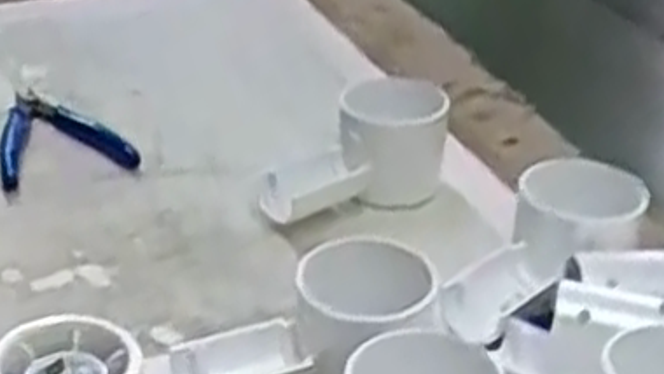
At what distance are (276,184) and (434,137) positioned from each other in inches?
3.54

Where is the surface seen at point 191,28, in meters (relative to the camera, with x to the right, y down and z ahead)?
(-0.096, -0.107, 0.835)

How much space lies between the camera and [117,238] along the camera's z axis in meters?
0.649

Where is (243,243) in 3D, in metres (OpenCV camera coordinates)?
(-0.047, 0.030, 0.654)

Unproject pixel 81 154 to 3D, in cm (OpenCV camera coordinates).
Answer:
(-14.7, -1.9, 71.4)

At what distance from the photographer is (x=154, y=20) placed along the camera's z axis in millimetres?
848

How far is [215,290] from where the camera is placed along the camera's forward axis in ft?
1.929

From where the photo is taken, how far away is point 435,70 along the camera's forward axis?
85.3cm

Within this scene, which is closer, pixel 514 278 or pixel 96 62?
pixel 514 278

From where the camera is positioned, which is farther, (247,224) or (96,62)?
(96,62)

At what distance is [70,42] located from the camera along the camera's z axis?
2.771 feet

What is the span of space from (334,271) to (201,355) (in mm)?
70

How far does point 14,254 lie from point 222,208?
130mm

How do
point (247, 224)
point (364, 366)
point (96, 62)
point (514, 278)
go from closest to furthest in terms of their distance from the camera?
point (364, 366), point (514, 278), point (247, 224), point (96, 62)

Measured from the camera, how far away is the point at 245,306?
1.954 feet

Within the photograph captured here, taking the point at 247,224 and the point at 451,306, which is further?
the point at 247,224

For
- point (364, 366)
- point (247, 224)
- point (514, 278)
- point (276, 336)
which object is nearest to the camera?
point (364, 366)

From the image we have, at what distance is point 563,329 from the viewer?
1.712 ft

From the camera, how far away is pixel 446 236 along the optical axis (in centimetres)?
69.1

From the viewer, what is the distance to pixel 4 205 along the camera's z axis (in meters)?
0.684

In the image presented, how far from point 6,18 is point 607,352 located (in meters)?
0.563

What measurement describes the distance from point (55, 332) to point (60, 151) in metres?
0.271

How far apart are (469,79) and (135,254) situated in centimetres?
31.0
